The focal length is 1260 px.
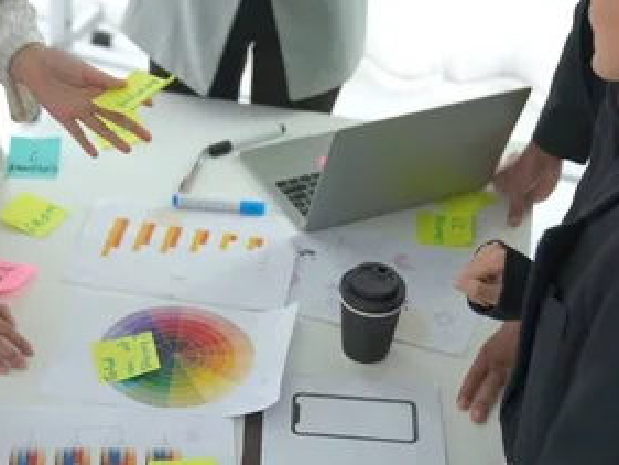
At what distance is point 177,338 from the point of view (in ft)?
4.74

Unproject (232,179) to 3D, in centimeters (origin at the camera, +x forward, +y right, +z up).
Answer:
(175, -11, 7)

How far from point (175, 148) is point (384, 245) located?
356mm

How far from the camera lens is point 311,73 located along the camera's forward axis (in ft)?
6.68

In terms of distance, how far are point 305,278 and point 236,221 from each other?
5.9 inches

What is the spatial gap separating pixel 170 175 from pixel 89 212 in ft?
0.48

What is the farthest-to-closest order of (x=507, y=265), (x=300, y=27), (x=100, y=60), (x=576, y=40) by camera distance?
1. (x=100, y=60)
2. (x=300, y=27)
3. (x=576, y=40)
4. (x=507, y=265)

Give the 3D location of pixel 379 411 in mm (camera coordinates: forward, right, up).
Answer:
(1381, 76, -193)

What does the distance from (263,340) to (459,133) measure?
40cm

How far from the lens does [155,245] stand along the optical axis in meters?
1.59

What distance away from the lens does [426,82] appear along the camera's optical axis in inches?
132

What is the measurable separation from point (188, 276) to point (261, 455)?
31cm

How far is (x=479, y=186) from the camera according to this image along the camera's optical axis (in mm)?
1747

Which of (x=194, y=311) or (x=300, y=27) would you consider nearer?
(x=194, y=311)

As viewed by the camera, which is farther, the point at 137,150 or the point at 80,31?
the point at 80,31

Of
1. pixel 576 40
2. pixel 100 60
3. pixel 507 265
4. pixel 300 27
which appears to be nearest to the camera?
pixel 507 265

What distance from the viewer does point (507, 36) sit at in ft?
10.7

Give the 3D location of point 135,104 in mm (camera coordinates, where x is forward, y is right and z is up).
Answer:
(1529, -212, 156)

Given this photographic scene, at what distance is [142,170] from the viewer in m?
1.74

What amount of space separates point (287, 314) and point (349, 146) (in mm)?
223

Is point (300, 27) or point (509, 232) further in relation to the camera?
point (300, 27)

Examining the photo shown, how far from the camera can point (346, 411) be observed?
4.51 ft

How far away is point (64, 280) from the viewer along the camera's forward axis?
152 cm
